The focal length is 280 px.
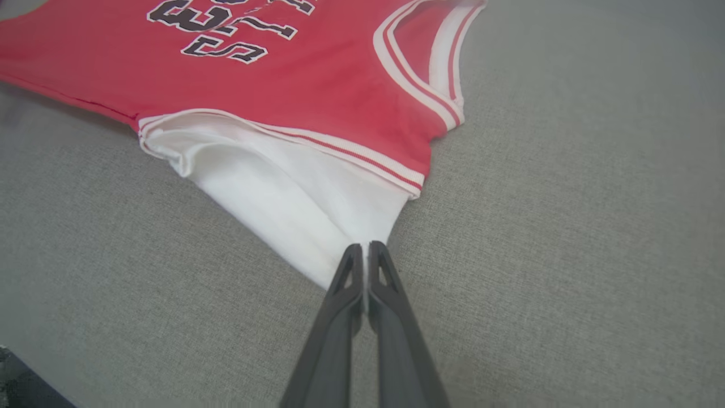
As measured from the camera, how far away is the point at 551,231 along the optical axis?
6.36 inches

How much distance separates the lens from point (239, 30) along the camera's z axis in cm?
21.3

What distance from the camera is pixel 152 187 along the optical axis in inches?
7.44

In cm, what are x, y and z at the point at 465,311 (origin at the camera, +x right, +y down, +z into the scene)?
(5.5, 4.6, 14.8)

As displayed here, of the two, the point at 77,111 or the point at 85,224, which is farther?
the point at 77,111

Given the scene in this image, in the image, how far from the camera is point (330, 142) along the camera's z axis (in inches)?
6.58

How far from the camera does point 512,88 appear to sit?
205 millimetres

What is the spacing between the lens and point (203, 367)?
0.152 metres

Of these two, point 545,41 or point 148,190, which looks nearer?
point 148,190

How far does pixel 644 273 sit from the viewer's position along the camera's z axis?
152 mm

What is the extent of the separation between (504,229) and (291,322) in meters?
0.132

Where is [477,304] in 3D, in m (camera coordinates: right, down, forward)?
(0.061, 0.042, 0.149)

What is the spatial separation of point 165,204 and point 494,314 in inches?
8.38

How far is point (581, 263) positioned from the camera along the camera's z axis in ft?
0.507

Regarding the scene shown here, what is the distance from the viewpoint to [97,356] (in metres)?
0.158

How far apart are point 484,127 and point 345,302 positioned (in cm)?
16.8

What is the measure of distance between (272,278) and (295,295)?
0.017m

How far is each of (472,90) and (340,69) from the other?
3.82 inches

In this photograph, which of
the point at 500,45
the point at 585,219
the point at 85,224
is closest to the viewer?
the point at 585,219

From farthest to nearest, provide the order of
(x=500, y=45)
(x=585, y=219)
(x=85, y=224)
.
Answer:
(x=500, y=45) > (x=85, y=224) > (x=585, y=219)

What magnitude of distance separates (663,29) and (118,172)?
475 mm

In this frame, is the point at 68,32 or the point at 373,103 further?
the point at 68,32

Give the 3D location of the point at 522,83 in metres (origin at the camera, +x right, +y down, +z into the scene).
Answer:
(0.120, -0.107, 0.207)
